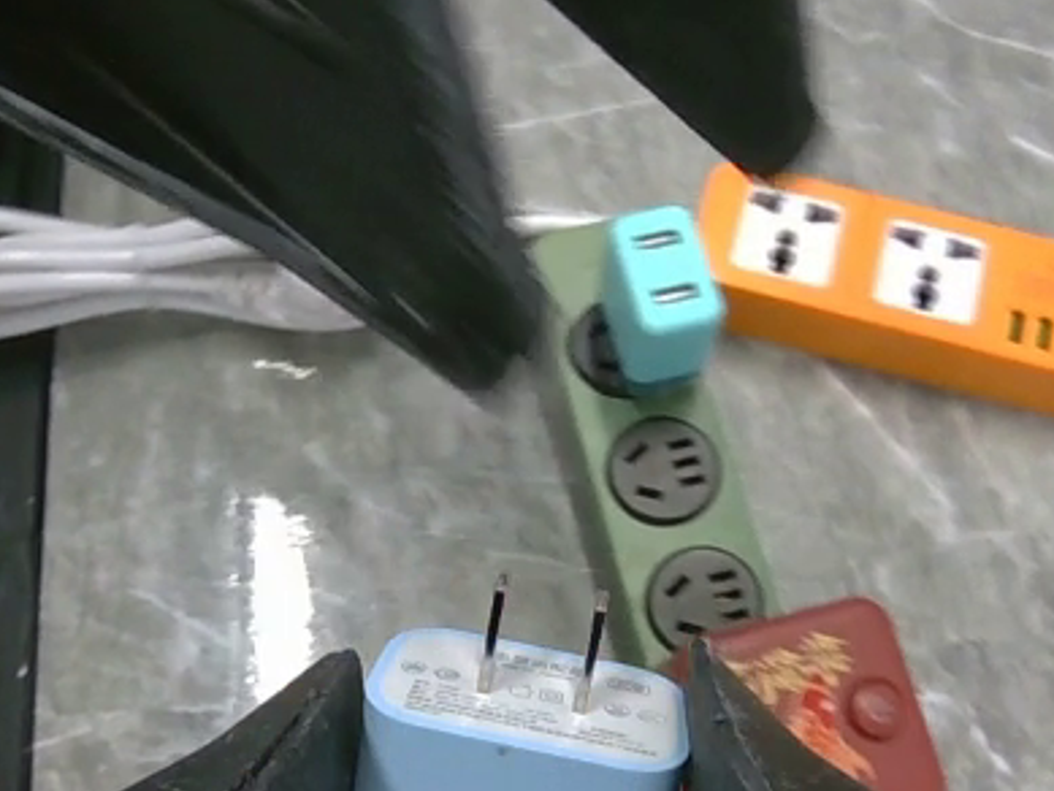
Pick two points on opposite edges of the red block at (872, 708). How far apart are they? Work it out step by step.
Physical size ≈ 5.6 cm
Edges: (785, 616), (946, 788)
Apparent size = √((946 - 785)² + (788 - 616)²) = 236 px
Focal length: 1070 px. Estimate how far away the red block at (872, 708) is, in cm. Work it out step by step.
Depth = focal length · physical size / apparent size = 1070 · 5.6 / 236 = 25.4 cm
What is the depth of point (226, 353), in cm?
38.3
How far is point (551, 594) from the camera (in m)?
0.36
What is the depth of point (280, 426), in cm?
37.5
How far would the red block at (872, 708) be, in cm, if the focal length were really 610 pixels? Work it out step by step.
Depth = focal length · physical size / apparent size = 610 · 5.6 / 236 = 14.5 cm
